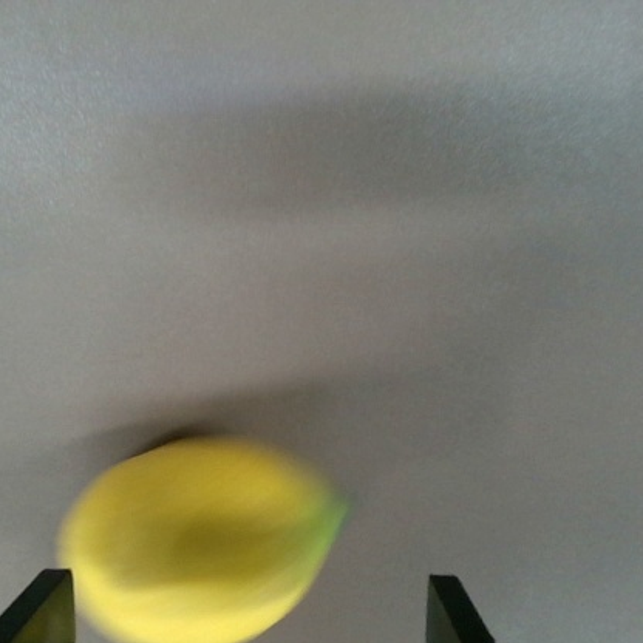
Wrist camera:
Q1. How far must I push the gripper forward so the fingertips line up with the yellow lemon at (203, 537)? [m] Answer in JSON.
A1. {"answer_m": 0.013}

Q2. In the wrist cam view, is the yellow lemon at (203, 537) up or down from where the gripper points, and by how much? [m] Answer in JSON. Use signs: + is down.
A2. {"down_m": -0.014}

Q3. lateral delta fingertips to the yellow lemon at (203, 537)
[m] Answer in JSON. Positive means right.
A3. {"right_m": -0.015}

